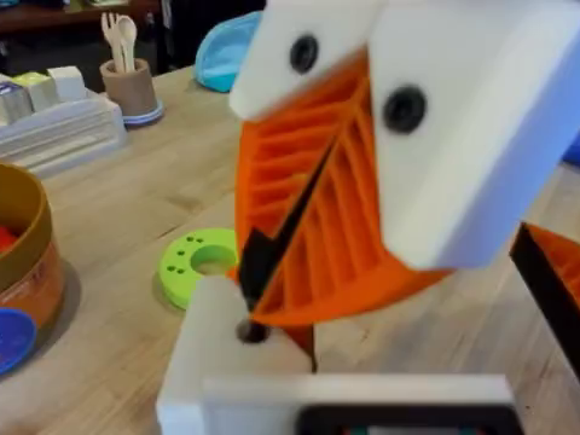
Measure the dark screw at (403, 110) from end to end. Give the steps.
True size ≈ 1.1 cm
Edge pixels: (394, 130), (415, 87)
Size in pixels = √((415 - 394)² + (130 - 87)²) = 48 px
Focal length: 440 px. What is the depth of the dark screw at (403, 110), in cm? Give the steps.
Depth = focal length × true size / size in pixels = 440 × 1.1 / 48 = 10.1 cm
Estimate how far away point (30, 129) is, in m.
0.47
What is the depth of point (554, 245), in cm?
15.1
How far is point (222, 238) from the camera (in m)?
0.40
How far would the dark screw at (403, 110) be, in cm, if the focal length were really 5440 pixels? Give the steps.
Depth = focal length × true size / size in pixels = 5440 × 1.1 / 48 = 124.7 cm
